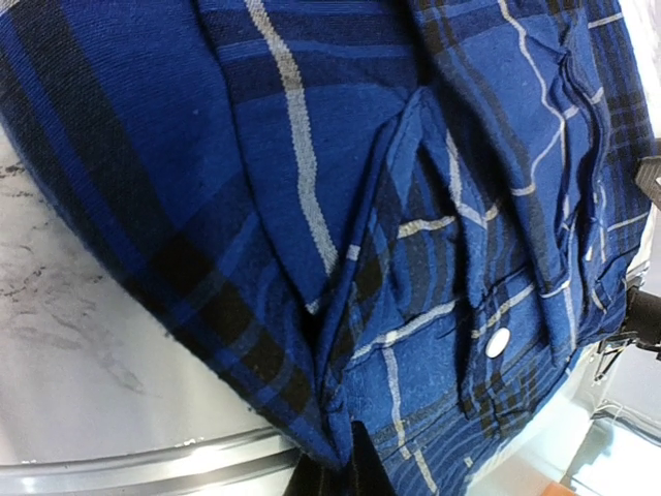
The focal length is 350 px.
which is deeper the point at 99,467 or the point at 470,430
the point at 470,430
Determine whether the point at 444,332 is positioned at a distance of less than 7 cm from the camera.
nope
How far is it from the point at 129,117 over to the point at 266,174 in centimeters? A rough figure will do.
approx. 3 cm
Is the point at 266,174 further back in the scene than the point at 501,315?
nope
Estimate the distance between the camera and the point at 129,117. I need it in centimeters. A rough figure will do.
approx. 5 cm
